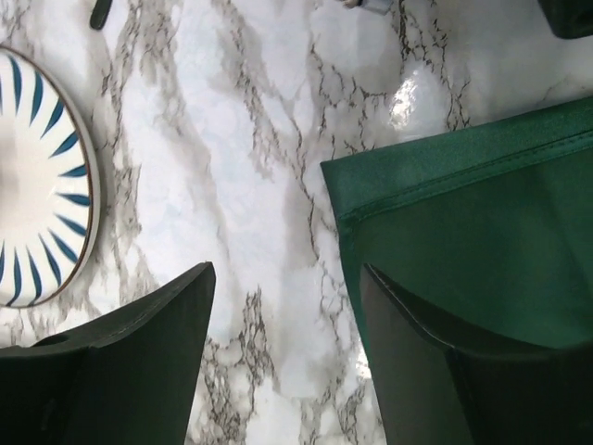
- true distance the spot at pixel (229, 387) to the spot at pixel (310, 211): 14.4 centimetres.
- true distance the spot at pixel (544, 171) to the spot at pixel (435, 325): 13.6 centimetres.
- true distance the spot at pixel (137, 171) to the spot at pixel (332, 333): 17.4 centimetres.
